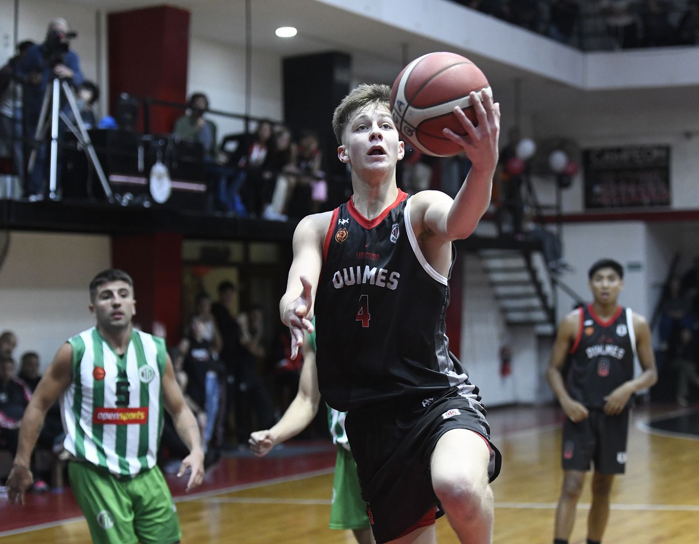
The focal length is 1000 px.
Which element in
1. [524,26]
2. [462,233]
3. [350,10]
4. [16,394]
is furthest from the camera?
[524,26]

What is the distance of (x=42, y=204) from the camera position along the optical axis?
8.96 metres

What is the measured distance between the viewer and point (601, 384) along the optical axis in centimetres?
624

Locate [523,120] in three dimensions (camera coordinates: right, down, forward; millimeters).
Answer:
(3317, -2882, 19000)

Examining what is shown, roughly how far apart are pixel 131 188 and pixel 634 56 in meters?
10.1

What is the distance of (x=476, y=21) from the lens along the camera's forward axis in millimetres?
13961

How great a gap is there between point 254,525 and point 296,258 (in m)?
4.73

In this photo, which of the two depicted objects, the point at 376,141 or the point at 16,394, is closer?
the point at 376,141

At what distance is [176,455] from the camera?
34.1ft

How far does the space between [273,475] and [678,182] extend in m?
11.3

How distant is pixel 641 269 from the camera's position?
18.1 meters

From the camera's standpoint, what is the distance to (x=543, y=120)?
62.6 feet

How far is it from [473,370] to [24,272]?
832 centimetres

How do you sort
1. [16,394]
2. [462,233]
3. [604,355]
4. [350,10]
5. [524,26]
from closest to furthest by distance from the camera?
[462,233] → [604,355] → [16,394] → [350,10] → [524,26]

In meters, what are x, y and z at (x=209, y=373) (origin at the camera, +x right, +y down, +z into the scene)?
(-1.53, 1.11, 10.85)

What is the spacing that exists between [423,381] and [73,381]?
216 cm

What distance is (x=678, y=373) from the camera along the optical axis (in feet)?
57.5

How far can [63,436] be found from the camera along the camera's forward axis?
30.1ft

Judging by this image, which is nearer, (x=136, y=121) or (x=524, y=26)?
(x=136, y=121)

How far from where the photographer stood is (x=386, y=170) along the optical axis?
3.31 meters

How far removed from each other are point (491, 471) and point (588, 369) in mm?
3122

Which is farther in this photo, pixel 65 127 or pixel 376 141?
pixel 65 127

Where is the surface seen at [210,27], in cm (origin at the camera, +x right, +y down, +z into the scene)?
(-175, -307, 1254)
